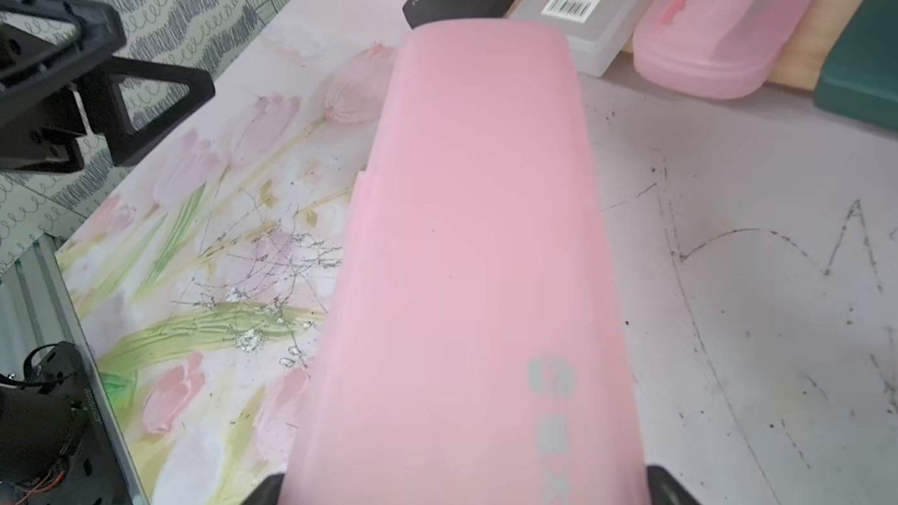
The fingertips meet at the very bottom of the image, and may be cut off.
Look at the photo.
if the hand moves 0.9in straight ahead, does it still fall short of the pink pencil case at [475, 269]
Write 1 for yes and 0 for no. 1
Please check if the fingers are aligned to the pink pencil case at [475, 269] within 2in. Write 1 for yes and 0 for no. 1
